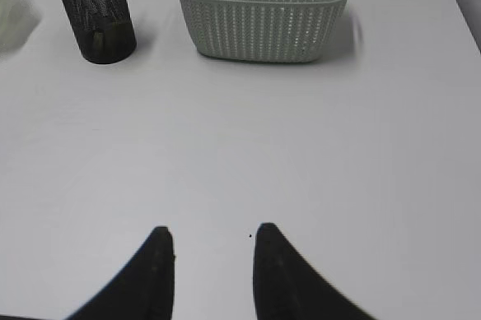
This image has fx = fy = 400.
Counting only the direction the gripper points, the pen holder near x=97, y=13 is ahead of the jaw tips by 42 cm.
Per the wrist feed, pointing the jaws at the pen holder near x=97, y=13 needs a move up.
Measured against the claw, the pen holder near x=97, y=13 lies left.
